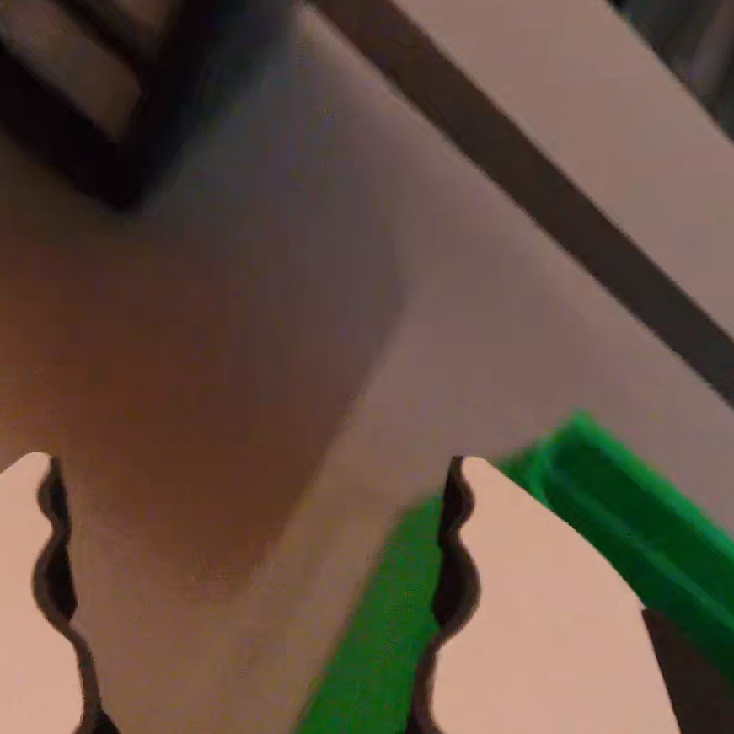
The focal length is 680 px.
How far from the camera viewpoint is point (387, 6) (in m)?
0.414

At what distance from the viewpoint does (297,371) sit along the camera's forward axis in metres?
0.307

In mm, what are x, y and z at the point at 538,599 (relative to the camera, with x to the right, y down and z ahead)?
(22, 32, 91)

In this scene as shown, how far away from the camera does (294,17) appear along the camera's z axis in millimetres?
374

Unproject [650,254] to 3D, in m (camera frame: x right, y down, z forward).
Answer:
(0.167, -0.061, 0.476)

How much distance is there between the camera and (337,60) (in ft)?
1.251

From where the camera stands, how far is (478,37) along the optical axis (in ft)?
1.470

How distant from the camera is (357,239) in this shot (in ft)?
1.151

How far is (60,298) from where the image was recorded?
10.19 inches

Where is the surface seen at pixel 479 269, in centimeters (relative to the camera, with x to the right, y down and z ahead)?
(5.3, -4.5, 39.0)

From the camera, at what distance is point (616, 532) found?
27.1 centimetres

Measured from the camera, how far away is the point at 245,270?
310 millimetres
